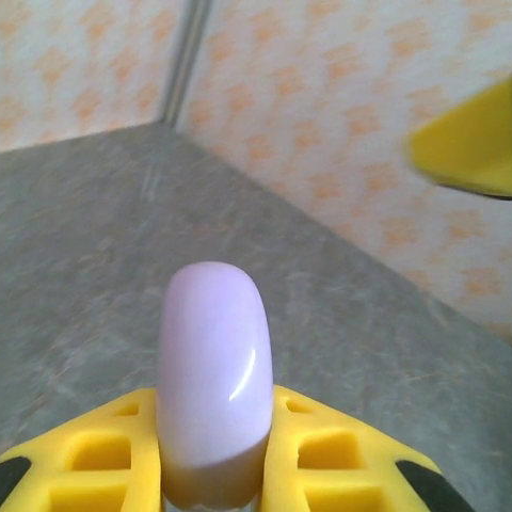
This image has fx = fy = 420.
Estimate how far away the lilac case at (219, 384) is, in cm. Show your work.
Physical span ≈ 1.9 cm
Edges: (157, 383), (272, 386)
Span in the image = √((272 - 157)² + (386 - 383)²) = 115 px
Depth = focal length · physical span / span in the image = 420 · 1.9 / 115 = 6.9 cm
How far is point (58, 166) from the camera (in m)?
0.57
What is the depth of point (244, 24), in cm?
70.1
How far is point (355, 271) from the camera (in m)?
0.61
